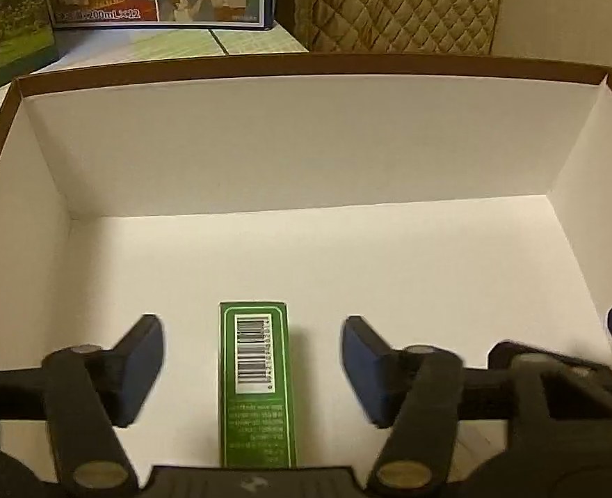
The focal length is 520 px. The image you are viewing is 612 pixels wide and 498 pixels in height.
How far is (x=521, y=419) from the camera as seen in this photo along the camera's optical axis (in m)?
0.076

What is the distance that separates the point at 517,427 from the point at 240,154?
23.9 cm

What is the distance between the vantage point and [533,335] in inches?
11.70

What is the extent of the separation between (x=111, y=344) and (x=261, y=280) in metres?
0.094

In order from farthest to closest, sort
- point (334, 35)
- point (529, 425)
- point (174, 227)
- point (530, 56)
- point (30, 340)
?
point (530, 56)
point (334, 35)
point (174, 227)
point (30, 340)
point (529, 425)

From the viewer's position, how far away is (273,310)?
0.231 m

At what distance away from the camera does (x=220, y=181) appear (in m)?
0.303

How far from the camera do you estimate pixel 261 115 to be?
0.266 metres

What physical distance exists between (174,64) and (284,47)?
0.228m

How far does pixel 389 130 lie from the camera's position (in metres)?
0.287

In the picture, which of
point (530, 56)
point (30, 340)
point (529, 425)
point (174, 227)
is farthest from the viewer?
point (530, 56)

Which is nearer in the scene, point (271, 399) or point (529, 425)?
point (529, 425)

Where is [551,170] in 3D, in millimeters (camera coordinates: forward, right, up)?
(337, 175, 51)

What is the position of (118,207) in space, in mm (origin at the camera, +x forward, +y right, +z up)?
(311, -117, 25)

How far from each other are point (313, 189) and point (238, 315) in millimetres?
119

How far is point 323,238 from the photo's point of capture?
325 mm

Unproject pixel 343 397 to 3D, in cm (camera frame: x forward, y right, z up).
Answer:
(26.9, 2.1, -7.9)

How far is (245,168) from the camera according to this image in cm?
29.8

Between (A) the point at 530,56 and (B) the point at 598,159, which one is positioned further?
(A) the point at 530,56

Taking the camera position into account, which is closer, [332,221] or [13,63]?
[332,221]

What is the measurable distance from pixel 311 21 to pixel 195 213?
1.168 ft

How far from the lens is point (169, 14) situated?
43.5cm

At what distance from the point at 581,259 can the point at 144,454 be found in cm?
29.7
